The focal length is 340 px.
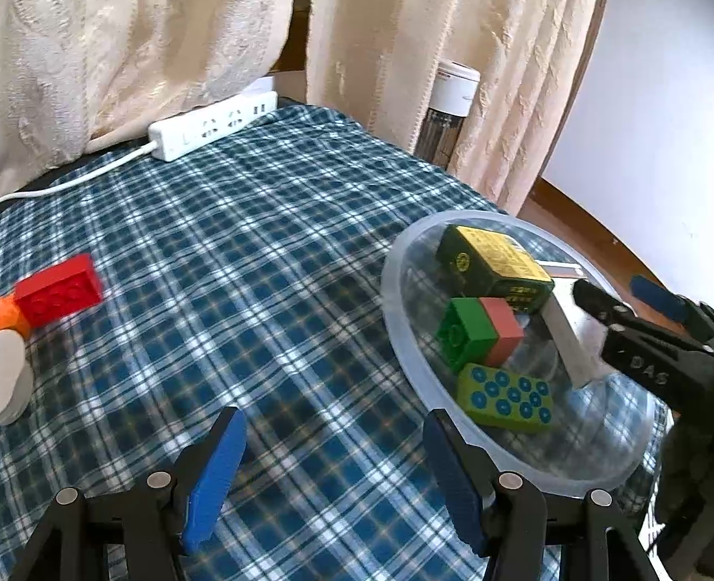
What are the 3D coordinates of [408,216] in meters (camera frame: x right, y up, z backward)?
(0.045, 0.066, -0.291)

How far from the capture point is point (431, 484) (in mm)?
143

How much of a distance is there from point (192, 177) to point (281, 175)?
0.292 feet

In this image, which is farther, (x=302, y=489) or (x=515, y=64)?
(x=515, y=64)

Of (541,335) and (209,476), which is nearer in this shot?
(209,476)

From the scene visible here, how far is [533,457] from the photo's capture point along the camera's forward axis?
0.16 m

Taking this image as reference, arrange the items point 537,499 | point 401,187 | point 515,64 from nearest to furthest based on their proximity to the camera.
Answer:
point 537,499, point 401,187, point 515,64

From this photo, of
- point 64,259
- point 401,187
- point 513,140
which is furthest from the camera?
point 513,140

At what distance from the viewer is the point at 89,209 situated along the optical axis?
0.796 ft

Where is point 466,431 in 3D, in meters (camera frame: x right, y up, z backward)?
(0.049, -0.060, -0.132)

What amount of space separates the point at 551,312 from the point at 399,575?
0.20 m

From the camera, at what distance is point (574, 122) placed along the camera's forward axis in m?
1.78

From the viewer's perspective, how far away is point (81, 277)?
0.16 meters

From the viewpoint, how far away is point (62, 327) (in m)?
0.16

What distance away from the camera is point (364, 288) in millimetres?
224

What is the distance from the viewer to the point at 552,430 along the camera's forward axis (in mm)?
174

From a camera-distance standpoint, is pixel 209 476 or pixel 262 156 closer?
pixel 209 476

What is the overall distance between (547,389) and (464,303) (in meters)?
0.07

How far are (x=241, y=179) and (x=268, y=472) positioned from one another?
261mm

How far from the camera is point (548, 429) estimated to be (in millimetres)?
174

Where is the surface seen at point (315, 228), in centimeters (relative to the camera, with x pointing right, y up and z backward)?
(-3.2, 4.8, -25.6)

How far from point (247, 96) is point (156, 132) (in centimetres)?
13.4
